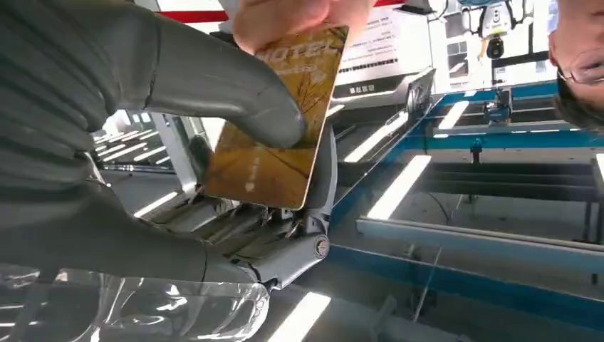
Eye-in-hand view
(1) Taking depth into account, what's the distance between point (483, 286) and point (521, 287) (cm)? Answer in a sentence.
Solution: The estimated distance from point (521, 287) to point (483, 286) is 19.7 centimeters.
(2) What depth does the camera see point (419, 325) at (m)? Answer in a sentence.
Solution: The camera sees point (419, 325) at a depth of 1.957 meters.
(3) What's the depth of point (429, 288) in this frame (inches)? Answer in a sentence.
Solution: From the viewpoint of this photo, point (429, 288) is 83.6 inches away.
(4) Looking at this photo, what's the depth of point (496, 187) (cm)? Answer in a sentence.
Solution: The depth of point (496, 187) is 297.0 centimeters.
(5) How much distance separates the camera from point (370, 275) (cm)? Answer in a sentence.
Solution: Point (370, 275) lies at roughly 236.4 centimeters from the camera.
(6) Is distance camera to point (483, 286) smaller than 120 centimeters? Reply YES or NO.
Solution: NO.
